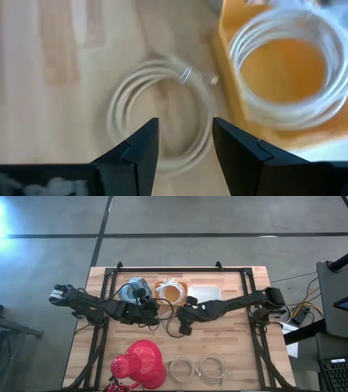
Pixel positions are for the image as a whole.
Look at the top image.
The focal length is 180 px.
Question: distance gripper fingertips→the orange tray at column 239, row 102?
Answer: roughly 14.6 centimetres

